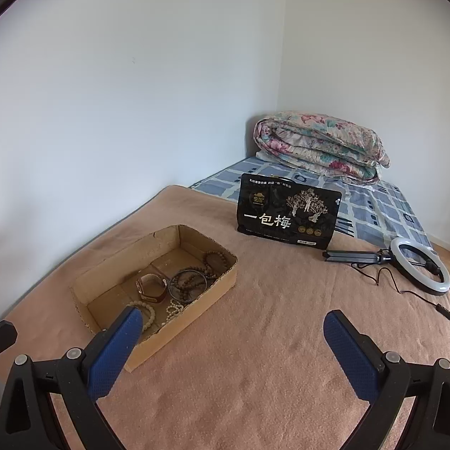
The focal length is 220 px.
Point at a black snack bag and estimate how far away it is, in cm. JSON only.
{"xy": [288, 212], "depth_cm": 49.4}
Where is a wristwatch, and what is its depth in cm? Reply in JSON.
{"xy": [151, 287], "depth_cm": 37.6}
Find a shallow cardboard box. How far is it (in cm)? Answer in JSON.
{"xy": [105, 267], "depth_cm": 34.3}
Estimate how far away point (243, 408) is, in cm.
22.8
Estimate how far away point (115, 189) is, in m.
0.51
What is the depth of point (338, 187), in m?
0.95
